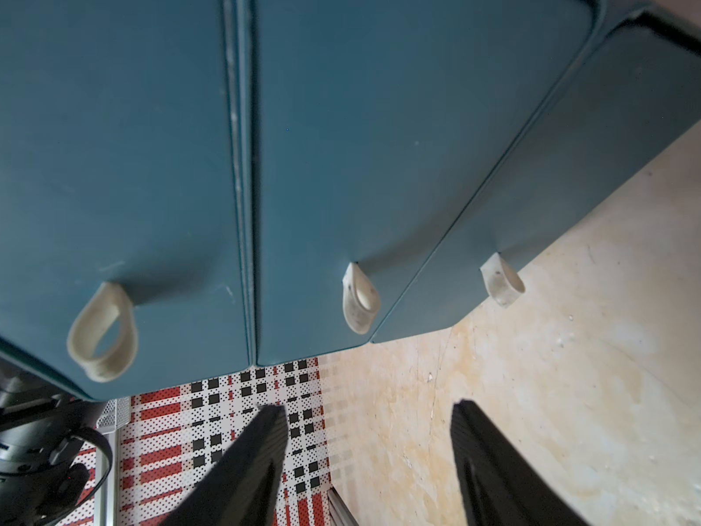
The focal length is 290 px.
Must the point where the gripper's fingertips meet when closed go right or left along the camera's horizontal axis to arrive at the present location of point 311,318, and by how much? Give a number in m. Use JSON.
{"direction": "left", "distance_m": 0.023}

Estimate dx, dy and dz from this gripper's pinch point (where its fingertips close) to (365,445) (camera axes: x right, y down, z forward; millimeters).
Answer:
(18, 207, 350)

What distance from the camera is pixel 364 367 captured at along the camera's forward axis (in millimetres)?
423

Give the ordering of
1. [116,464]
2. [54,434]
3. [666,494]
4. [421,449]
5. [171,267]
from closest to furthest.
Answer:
[171,267]
[666,494]
[54,434]
[421,449]
[116,464]

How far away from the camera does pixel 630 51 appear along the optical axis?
0.203 feet

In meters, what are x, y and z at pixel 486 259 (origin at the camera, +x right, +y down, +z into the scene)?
(0.065, -0.002, 0.138)

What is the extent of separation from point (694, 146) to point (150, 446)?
85.3 cm

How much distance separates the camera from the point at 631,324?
0.404ft

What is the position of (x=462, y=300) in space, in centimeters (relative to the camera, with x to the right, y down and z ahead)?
(6.8, 2.1, 17.5)

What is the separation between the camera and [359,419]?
45.9 cm

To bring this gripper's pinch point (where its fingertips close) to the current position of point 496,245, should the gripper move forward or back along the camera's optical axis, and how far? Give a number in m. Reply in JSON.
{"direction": "forward", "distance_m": 0.033}

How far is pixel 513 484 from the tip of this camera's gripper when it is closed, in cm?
4.5

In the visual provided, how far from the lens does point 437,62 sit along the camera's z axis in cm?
5.5

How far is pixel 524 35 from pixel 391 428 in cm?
37.7

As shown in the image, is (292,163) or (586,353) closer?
(292,163)

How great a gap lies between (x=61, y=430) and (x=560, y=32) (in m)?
0.310

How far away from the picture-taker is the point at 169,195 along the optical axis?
0.065m

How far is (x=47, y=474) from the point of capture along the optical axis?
218mm

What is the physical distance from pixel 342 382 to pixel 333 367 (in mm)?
58

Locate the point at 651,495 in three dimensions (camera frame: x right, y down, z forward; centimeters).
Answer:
(12.9, 9.3, 12.1)

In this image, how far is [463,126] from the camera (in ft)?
0.221

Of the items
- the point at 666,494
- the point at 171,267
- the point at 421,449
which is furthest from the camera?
the point at 421,449

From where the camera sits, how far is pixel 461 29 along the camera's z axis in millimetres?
51

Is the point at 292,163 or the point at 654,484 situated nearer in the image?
the point at 292,163

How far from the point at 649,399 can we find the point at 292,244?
0.159 meters

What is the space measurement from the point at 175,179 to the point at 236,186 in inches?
0.45

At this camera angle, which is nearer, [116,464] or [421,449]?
[421,449]
